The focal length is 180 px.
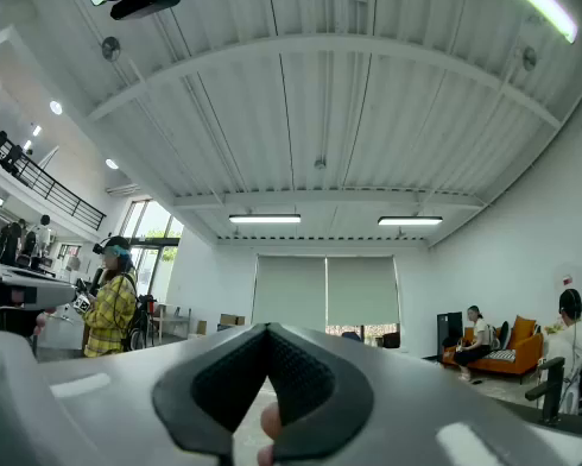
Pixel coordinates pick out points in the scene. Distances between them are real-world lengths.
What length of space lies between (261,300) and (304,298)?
96.9 cm

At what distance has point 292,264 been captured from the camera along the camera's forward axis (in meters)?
4.193

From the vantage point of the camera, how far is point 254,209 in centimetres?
304.4

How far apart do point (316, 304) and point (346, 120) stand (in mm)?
3480

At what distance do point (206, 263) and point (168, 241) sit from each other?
1.516 m

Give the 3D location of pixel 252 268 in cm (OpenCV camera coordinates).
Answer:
(-89.5, 82.3, 406.5)

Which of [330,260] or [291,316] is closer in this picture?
[291,316]

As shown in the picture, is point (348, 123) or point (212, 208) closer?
point (348, 123)

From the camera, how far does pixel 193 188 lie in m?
2.448

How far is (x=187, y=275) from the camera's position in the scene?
3974 millimetres

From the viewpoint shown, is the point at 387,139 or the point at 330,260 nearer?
the point at 387,139

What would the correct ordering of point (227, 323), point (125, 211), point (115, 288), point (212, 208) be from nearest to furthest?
point (115, 288)
point (212, 208)
point (227, 323)
point (125, 211)

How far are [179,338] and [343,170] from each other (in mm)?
4330

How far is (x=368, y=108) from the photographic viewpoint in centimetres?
142.8

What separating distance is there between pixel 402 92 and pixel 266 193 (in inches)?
78.51

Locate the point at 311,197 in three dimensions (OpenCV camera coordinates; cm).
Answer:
(29.4, -48.9, 248.9)

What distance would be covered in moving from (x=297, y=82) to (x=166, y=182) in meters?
2.254

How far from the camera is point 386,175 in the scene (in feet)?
7.241

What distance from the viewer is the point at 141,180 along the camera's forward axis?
189.3 cm

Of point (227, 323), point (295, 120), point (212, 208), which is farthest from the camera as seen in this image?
point (227, 323)

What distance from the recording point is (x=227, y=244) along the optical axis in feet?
13.965

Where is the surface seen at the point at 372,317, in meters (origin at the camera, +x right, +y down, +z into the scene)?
(1.833, 1.851, 3.628)

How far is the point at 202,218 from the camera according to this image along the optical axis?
3.323m
